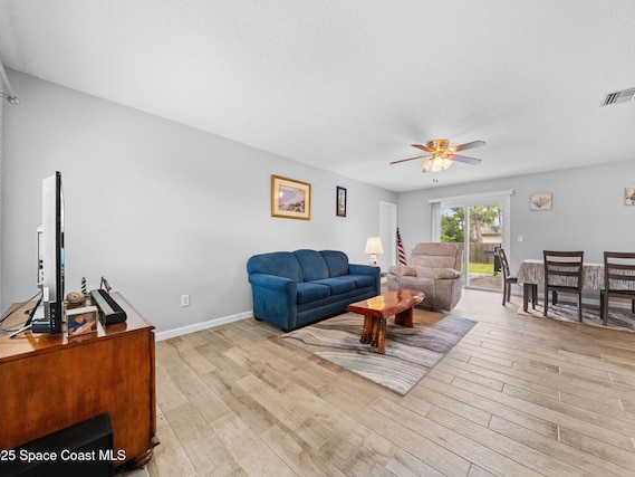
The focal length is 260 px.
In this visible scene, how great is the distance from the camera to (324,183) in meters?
4.76

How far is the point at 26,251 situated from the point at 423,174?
214 inches

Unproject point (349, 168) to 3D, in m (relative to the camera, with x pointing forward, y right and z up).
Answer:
(4.66, 0.61, 1.28)

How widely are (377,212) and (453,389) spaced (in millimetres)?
4674

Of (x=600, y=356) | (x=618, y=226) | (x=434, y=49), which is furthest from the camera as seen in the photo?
(x=618, y=226)

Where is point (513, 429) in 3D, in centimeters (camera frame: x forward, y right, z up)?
(144, 115, -111)

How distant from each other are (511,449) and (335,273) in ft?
10.3

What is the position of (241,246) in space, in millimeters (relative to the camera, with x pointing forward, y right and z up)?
(3565, -1019, -104)

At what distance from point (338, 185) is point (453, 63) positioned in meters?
3.27

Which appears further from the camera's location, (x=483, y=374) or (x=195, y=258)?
(x=195, y=258)

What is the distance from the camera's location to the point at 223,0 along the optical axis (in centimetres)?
146

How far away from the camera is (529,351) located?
2.40m

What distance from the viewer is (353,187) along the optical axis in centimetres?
543

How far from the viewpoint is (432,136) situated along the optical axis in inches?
124

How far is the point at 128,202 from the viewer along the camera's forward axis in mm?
2669

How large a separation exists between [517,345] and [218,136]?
415cm

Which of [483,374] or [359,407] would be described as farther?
[483,374]

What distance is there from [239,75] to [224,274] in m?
2.25

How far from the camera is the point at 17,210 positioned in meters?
2.17

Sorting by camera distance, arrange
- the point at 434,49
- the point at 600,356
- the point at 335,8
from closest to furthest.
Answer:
the point at 335,8, the point at 434,49, the point at 600,356

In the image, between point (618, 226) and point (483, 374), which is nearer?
point (483, 374)

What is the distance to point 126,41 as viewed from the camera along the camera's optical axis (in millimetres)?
1803

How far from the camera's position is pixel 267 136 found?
3.34 m
